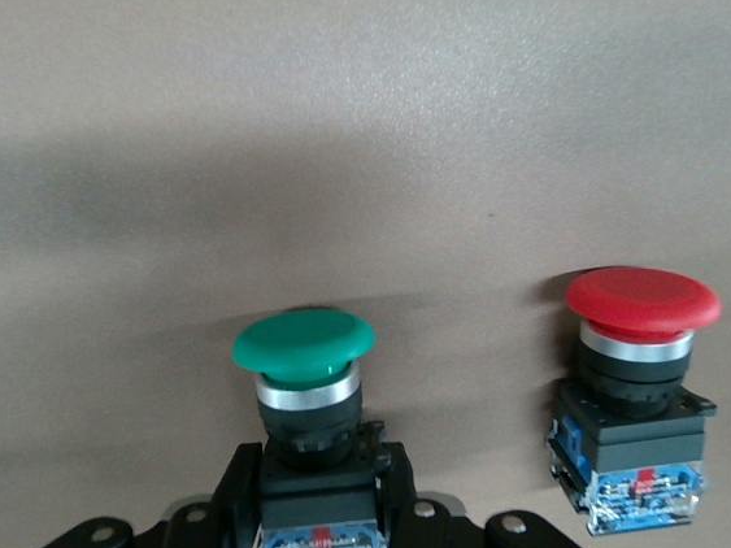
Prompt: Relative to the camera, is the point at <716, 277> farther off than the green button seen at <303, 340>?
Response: Yes.

